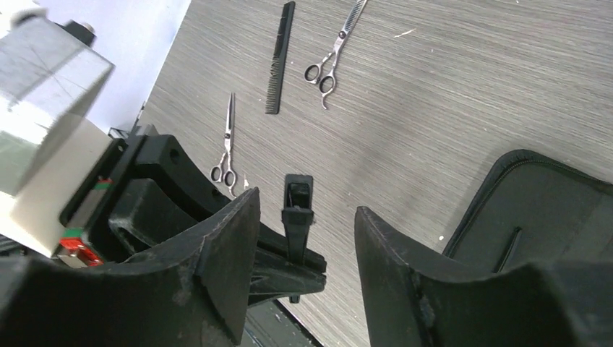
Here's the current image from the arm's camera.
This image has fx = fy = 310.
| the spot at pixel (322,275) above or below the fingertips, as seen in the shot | below |
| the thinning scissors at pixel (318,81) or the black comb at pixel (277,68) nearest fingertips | the thinning scissors |
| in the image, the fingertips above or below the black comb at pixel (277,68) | below |
